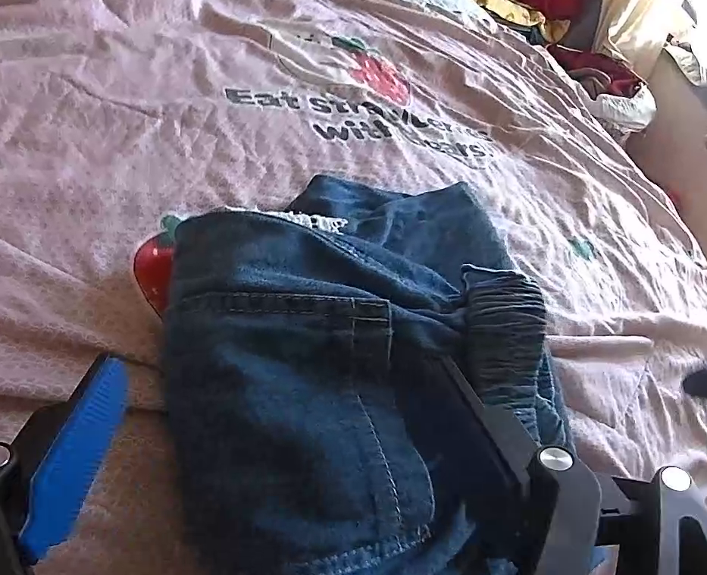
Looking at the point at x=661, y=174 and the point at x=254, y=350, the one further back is the point at x=661, y=174.
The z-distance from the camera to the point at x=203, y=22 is 339 millimetres.
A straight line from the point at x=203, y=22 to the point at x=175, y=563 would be 392 millimetres long.
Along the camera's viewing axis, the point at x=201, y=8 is 352 millimetres out.
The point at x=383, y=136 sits 324 millimetres from the camera.
